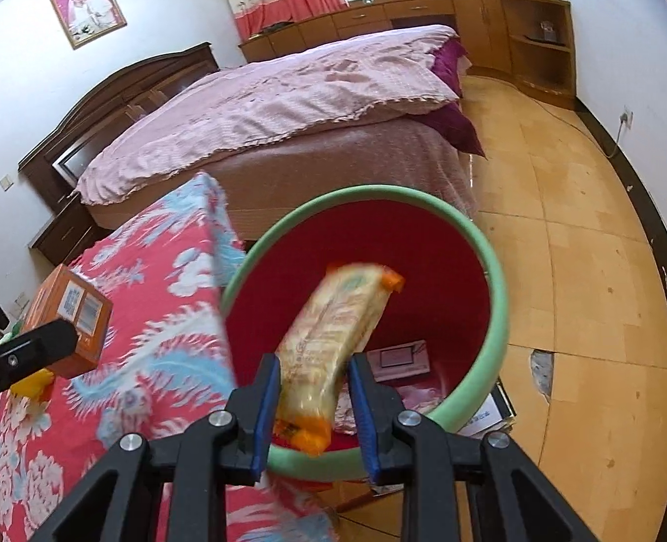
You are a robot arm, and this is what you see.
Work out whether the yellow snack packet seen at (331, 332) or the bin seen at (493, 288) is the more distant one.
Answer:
The bin
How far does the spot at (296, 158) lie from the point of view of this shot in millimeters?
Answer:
Around 667 millimeters
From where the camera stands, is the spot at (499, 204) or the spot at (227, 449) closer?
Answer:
The spot at (227, 449)
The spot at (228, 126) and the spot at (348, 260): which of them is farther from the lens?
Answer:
The spot at (228, 126)
